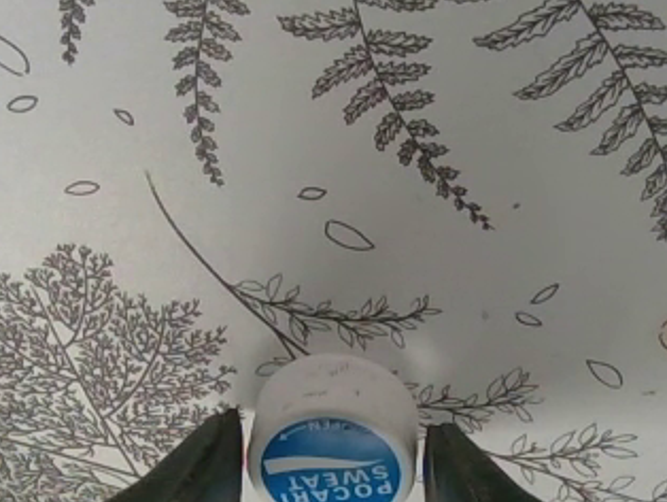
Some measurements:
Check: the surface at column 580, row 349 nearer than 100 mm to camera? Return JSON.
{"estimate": false}

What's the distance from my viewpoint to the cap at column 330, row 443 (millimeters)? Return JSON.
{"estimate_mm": 139}

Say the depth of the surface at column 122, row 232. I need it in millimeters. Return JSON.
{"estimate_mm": 141}

